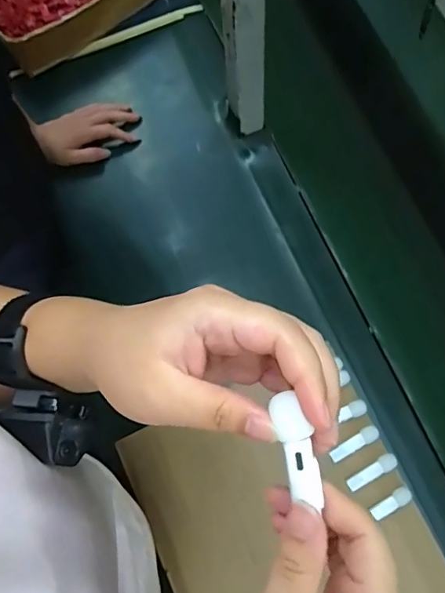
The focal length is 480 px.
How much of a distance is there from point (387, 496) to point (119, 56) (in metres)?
0.81

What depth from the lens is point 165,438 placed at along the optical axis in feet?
1.86

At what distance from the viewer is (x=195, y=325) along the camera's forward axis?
0.21 meters

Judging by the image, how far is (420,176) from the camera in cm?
93.1

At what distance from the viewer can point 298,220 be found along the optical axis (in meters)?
0.74

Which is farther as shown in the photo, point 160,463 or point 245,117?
point 245,117

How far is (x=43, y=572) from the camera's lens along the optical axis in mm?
245

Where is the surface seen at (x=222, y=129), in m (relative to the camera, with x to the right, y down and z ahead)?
(0.006, -0.256, 0.779)

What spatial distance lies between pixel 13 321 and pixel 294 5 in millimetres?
713

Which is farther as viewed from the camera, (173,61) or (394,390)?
(173,61)

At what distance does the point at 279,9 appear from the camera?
0.78 m

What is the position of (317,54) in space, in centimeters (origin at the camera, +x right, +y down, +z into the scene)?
(16.6, -40.3, 83.4)

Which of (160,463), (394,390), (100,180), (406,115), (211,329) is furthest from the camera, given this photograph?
(406,115)

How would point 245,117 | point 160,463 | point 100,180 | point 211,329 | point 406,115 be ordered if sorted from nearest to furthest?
point 211,329 → point 160,463 → point 245,117 → point 100,180 → point 406,115

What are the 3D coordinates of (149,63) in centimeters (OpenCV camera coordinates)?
(-11.5, -38.1, 85.1)

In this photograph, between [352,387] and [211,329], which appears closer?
[211,329]

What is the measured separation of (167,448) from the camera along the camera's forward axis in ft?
1.85

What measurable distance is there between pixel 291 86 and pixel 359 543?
83.4 centimetres

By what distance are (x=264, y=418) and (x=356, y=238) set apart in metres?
0.93

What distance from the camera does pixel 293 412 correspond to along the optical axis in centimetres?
20.3

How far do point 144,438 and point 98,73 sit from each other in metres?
0.62

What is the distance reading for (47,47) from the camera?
823 millimetres

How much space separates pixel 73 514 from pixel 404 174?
2.897 feet
